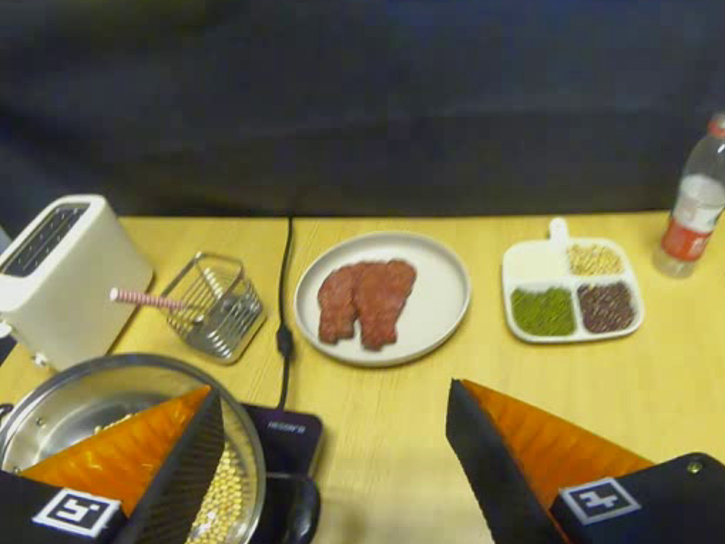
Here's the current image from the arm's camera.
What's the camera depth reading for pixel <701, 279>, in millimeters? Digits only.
441

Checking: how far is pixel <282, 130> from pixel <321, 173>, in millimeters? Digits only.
81

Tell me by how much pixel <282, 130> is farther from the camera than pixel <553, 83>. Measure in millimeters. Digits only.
99

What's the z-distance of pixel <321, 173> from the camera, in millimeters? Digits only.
566

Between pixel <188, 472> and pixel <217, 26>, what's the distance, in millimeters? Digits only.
482

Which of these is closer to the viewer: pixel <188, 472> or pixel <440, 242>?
pixel <188, 472>

